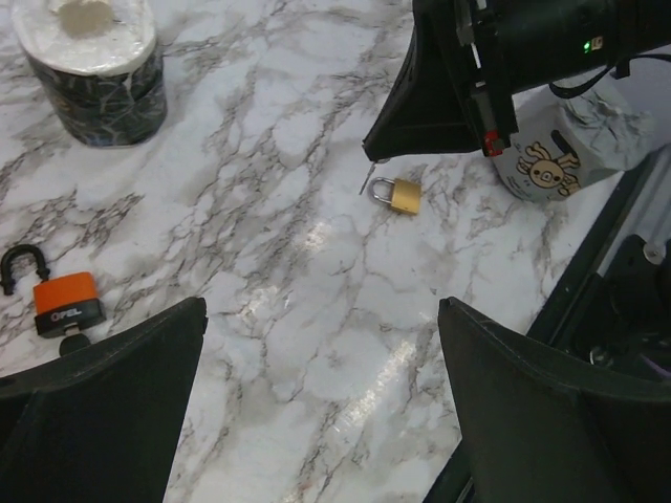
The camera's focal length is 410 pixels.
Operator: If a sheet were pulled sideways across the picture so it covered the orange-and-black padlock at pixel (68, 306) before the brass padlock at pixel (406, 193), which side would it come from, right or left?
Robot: left
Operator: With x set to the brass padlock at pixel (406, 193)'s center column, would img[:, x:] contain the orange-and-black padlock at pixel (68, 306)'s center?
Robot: no
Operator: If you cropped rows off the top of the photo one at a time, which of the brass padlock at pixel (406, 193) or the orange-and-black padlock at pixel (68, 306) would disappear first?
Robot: the brass padlock
